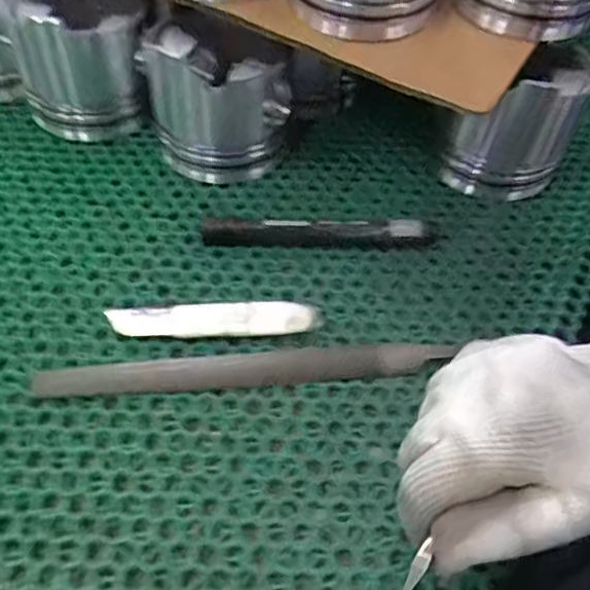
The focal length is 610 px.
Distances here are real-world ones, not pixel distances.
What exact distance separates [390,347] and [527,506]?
13.1 centimetres

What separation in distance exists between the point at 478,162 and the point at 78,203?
10.33 inches

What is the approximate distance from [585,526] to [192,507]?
0.163 meters

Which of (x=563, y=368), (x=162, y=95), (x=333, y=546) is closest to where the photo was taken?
(x=563, y=368)

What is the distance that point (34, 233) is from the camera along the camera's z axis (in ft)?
1.231

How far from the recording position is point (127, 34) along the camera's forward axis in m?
0.402

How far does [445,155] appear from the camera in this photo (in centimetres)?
42.5

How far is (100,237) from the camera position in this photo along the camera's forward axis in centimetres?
37.7

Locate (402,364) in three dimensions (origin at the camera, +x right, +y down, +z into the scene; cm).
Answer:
(5.8, 3.8, 33.4)

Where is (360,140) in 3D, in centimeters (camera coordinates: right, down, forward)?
(4.8, -11.4, 45.1)

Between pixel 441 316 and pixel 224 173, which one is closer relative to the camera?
pixel 441 316

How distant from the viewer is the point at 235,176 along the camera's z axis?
419mm

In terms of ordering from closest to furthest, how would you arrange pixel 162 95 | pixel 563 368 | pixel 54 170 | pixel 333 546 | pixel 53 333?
pixel 563 368 < pixel 333 546 < pixel 53 333 < pixel 162 95 < pixel 54 170

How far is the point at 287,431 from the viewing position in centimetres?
30.8

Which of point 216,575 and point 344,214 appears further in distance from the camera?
point 344,214

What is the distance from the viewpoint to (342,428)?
312mm

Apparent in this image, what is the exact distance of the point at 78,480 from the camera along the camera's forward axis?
0.925 feet

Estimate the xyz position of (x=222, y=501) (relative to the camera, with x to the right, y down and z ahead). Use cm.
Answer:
(-3.4, 9.5, 28.2)

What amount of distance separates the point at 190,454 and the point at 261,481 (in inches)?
1.45

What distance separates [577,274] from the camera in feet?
1.271

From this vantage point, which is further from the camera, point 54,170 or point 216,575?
point 54,170

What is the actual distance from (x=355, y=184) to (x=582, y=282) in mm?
159

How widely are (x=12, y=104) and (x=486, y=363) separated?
0.388 m
